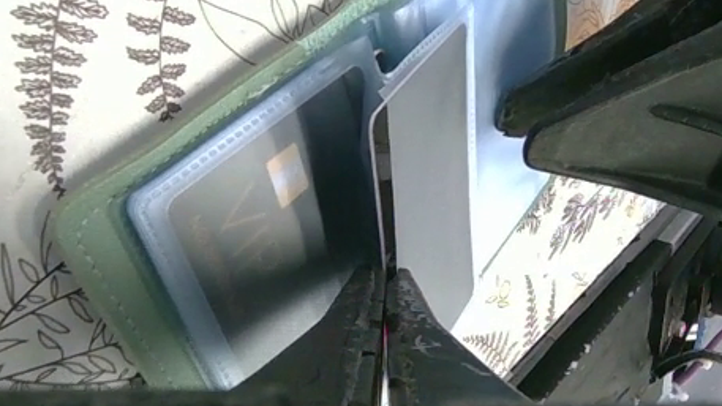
### To back off from the sage-green cover seen at <106, 259>, should the gripper slide right or left?
a) right
b) left
a

### keeping the gripper still, which horizontal direction in the frame should the wallet seen at <214, 237> go to line up with it?
a) left
b) right
b

